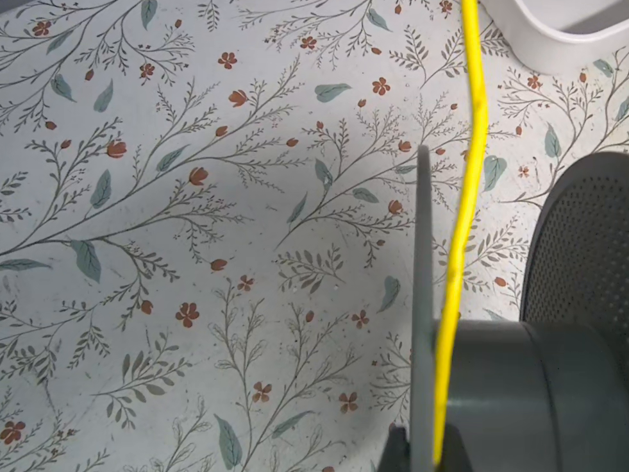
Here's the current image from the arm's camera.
Of the pair the point at [493, 308] and the point at [124, 252], the one farther out is the point at [124, 252].
Measured point to point, the point at [349, 88] and the point at [381, 294] are 17.7 centimeters apart.
Between the point at [349, 88] and the point at [286, 378], the one that comes first in depth is the point at [286, 378].
As the crow flies, the point at [504, 4] to the point at [286, 378] is 33.1 centimeters.
From the lens, the point at [381, 294] is about 33.6 centimeters away.
